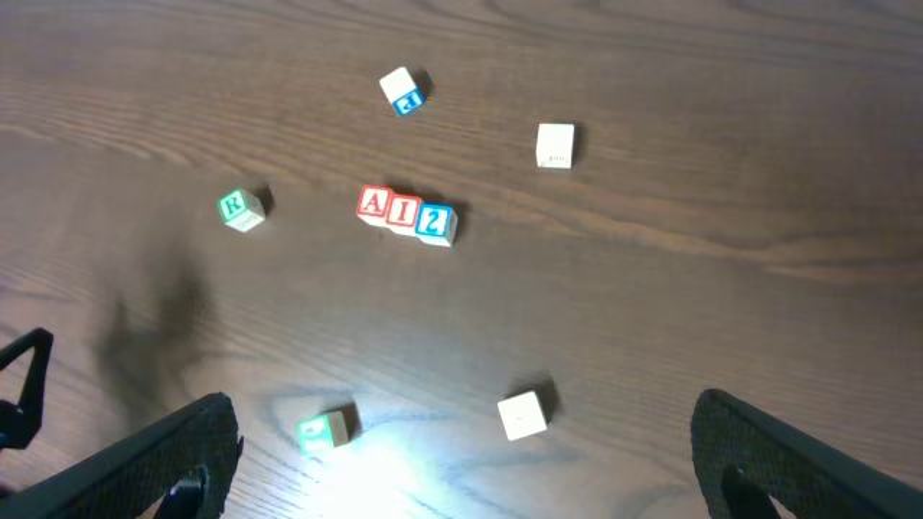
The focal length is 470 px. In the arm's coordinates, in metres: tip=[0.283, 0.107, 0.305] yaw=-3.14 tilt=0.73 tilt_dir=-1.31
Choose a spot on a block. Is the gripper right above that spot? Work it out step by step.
Block: pixel (521, 408)
Where the gripper would land: (543, 399)
Offset right in the image ~ -0.016 m
Offset up in the image ~ -0.006 m
Image right, in the arm's axes = (cos(yaw), sin(yaw)) = (cos(-3.14), sin(-3.14)) = (-1.000, -0.002)
Image up, in the arm's axes = (-sin(yaw), cos(yaw)) = (0.002, -1.000)
Move = offset right * image right + offset up * image up = -0.016 * (-1.000, -0.002) + (-0.006) * (0.002, -1.000) = (0.016, 0.006) m
New position = tip + move = (0.283, 0.107) + (0.016, 0.006) = (0.299, 0.113) m
Length of the move = sqrt(0.016**2 + 0.006**2) = 0.017 m
Lined up (within 0.02 m)? 0.017 < 0.02, so yes
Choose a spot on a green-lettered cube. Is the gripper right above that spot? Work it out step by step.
Green-lettered cube: pixel (322, 431)
Where the gripper would land: (543, 399)
Offset right in the image ~ -0.184 m
Offset up in the image ~ -0.028 m
Image right, in the arm's axes = (cos(yaw), sin(yaw)) = (cos(-3.14), sin(-3.14)) = (-1.000, -0.002)
Image up, in the arm's axes = (-sin(yaw), cos(yaw)) = (0.002, -1.000)
Move = offset right * image right + offset up * image up = -0.184 * (-1.000, -0.002) + (-0.028) * (0.002, -1.000) = (0.184, 0.028) m
New position = tip + move = (0.283, 0.107) + (0.184, 0.028) = (0.467, 0.135) m
Length of the move = sqrt(0.184**2 + 0.028**2) = 0.186 m
Lined up (within 0.02 m)? 0.186 >= 0.02, so no
